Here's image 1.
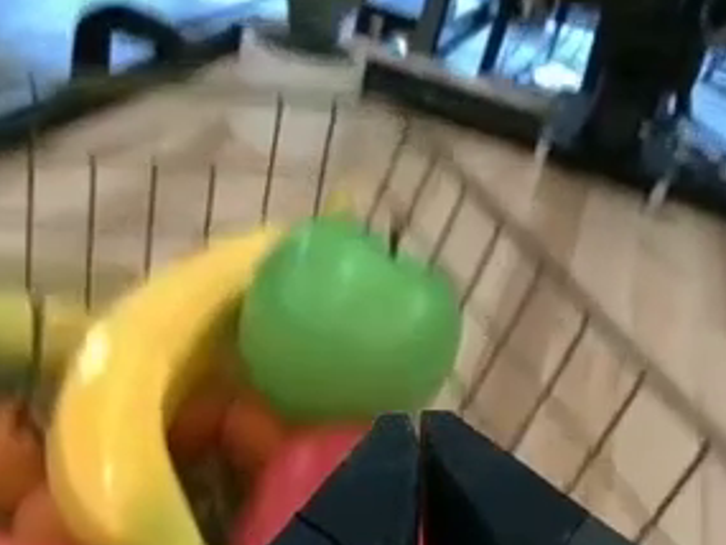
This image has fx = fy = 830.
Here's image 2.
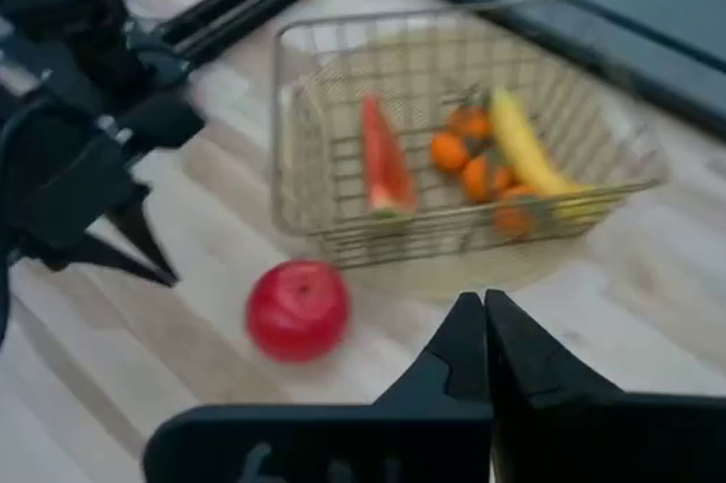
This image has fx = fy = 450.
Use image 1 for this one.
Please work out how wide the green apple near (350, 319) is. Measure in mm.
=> 75 mm
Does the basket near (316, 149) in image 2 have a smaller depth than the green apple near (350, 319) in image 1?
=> no
